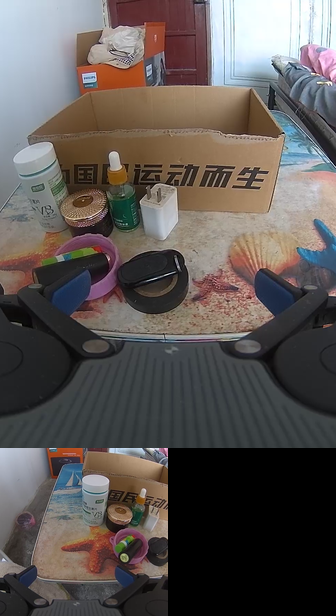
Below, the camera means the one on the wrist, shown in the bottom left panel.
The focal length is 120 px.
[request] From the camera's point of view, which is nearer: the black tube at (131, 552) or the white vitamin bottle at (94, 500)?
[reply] the black tube
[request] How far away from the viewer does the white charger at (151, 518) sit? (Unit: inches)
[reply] 9.8 in
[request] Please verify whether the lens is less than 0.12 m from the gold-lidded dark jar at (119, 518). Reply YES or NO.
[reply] NO
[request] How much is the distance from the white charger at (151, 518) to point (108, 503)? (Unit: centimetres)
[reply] 11.1 cm
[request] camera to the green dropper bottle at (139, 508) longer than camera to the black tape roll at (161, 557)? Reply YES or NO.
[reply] YES
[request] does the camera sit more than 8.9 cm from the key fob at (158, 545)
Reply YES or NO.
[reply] YES
